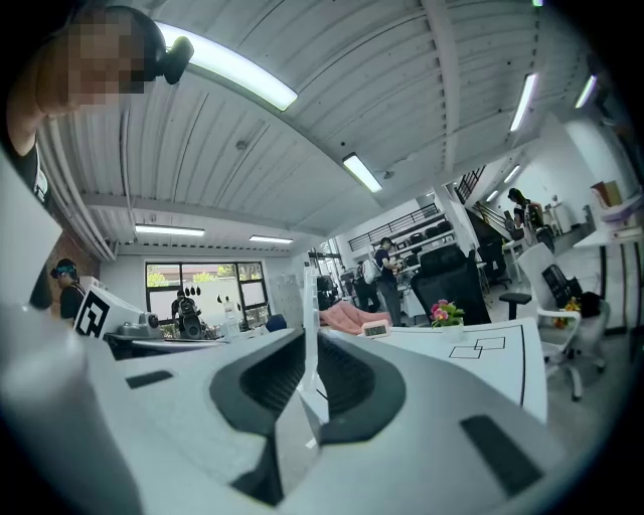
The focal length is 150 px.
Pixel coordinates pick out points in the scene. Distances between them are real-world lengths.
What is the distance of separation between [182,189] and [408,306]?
401.3cm

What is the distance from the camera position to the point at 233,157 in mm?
1593

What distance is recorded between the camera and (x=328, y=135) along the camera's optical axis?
5.417ft

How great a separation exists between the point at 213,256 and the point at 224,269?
1.648 feet

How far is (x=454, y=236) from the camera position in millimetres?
2615

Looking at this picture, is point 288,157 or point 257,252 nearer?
point 288,157

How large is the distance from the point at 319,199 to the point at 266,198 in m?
1.075

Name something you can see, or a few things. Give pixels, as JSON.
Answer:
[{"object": "thin clear wall", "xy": [311, 322]}]

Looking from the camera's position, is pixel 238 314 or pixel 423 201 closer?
pixel 238 314

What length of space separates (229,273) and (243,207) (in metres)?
2.450

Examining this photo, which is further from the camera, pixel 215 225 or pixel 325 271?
pixel 325 271

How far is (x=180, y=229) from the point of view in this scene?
6.546ft

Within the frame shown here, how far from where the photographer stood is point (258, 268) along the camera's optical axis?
4859mm

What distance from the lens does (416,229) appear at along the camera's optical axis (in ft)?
9.937

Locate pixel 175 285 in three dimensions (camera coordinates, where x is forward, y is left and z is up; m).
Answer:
(3.065, 3.626, -0.727)

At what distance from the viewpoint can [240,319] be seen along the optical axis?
4075mm

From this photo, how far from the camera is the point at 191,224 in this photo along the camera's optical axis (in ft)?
8.266

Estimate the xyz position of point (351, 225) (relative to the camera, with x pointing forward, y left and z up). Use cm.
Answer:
(424.6, -101.2, 89.5)
